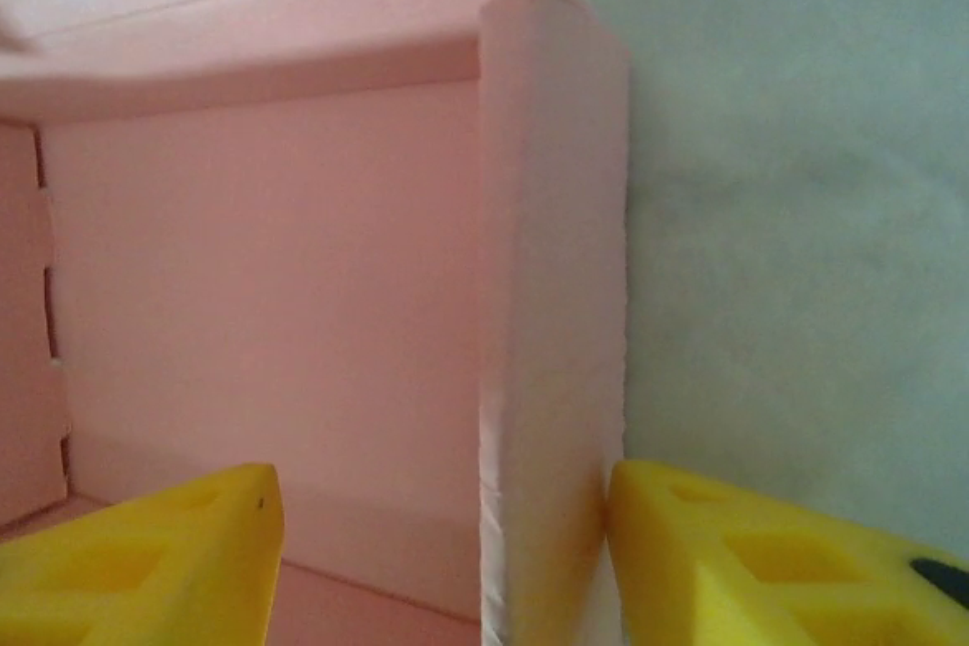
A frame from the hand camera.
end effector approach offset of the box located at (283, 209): 5.7 centimeters
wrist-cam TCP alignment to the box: left 3.3 centimeters; up 2.1 centimeters
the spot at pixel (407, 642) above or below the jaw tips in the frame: below
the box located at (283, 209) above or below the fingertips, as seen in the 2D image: above
